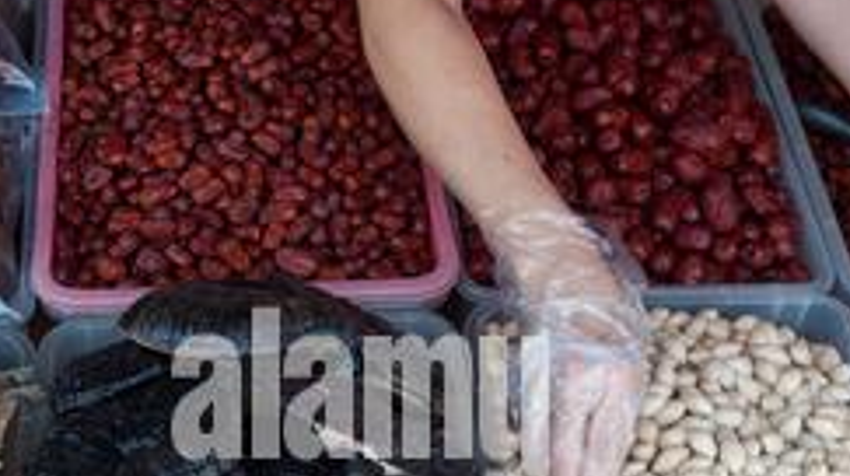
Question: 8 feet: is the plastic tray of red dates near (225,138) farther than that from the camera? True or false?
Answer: false

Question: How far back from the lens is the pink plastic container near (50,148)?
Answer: Roughly 5.2 feet.

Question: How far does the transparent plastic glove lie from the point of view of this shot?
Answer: Roughly 4.4 feet from the viewpoint.

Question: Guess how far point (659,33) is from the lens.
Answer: The camera is 5.4 feet from point (659,33).

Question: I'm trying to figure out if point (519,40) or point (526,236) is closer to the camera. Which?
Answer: Point (526,236), by the look of it.

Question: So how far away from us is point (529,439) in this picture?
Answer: Around 4.5 feet.

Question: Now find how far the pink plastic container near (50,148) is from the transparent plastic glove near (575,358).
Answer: Close to 1.5 feet.

